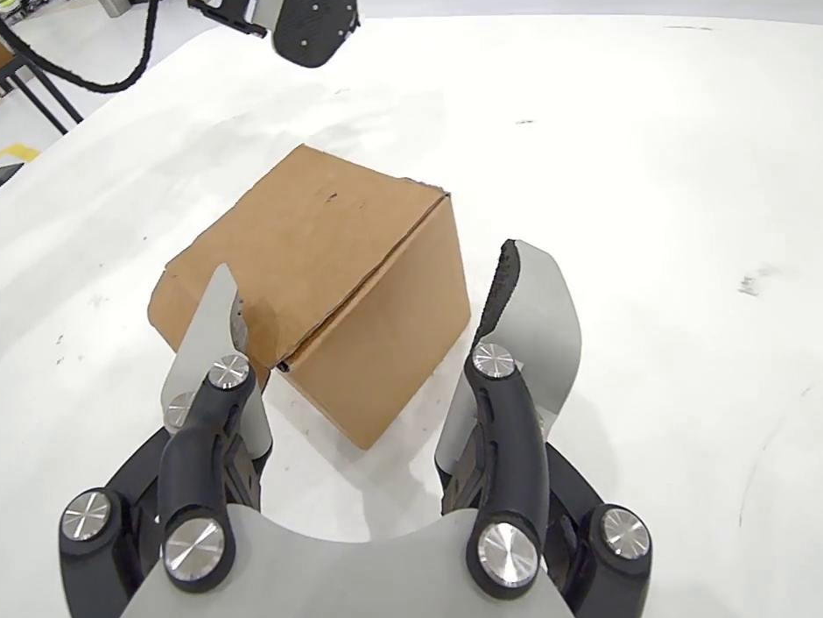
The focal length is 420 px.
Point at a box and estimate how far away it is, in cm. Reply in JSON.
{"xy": [344, 260], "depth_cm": 12.9}
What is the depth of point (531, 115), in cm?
27.5
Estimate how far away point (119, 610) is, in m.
0.060
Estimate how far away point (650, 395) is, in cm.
15.4
